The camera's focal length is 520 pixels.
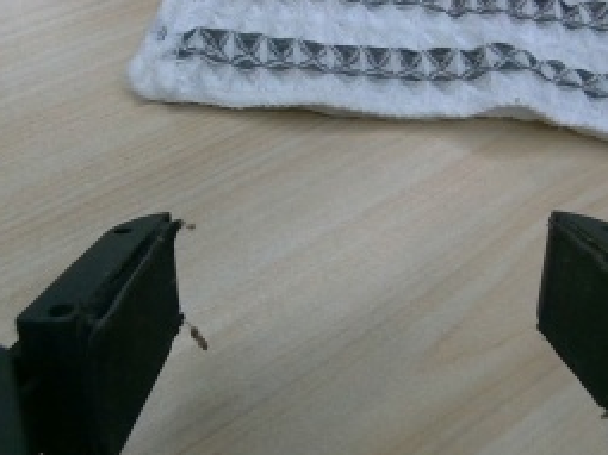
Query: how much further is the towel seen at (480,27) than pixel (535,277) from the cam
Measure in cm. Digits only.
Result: 3
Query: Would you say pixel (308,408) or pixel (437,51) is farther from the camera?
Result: pixel (437,51)
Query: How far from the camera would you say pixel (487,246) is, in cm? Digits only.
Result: 14
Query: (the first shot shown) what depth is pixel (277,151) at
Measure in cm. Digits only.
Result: 15
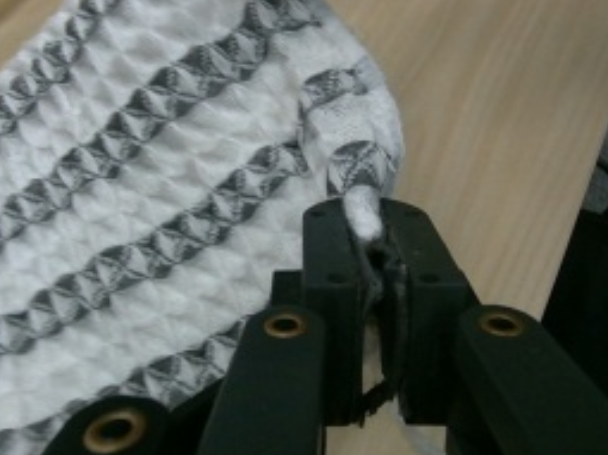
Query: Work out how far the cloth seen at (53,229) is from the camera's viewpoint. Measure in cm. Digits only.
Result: 16
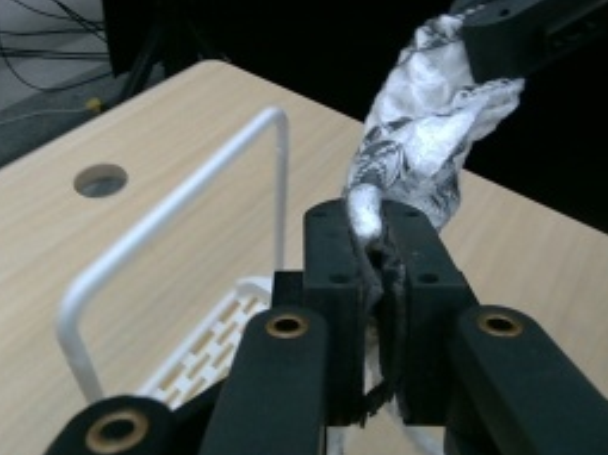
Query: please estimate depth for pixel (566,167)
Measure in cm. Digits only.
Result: 106
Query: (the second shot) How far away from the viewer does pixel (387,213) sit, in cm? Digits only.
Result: 10
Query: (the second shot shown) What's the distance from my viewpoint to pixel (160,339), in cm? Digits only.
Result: 14
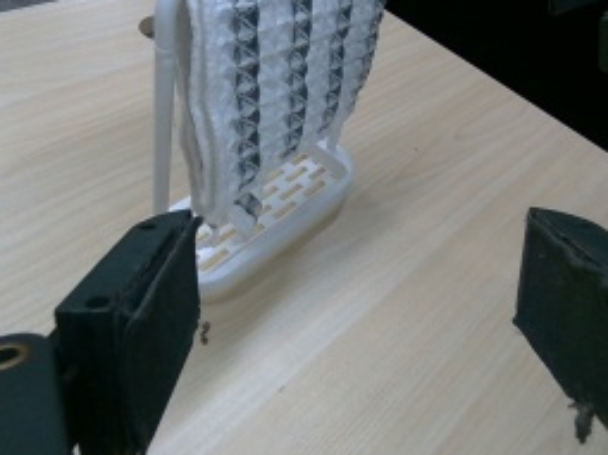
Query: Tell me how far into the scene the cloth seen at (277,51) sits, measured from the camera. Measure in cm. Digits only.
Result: 20
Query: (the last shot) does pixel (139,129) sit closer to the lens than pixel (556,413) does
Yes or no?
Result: no
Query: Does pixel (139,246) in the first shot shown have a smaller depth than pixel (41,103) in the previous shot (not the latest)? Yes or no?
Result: yes
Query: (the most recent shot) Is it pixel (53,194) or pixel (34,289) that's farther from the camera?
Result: pixel (53,194)
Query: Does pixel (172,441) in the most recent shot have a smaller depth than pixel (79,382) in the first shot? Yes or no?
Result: no
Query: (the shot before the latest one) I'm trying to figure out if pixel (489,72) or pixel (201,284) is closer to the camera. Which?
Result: pixel (489,72)
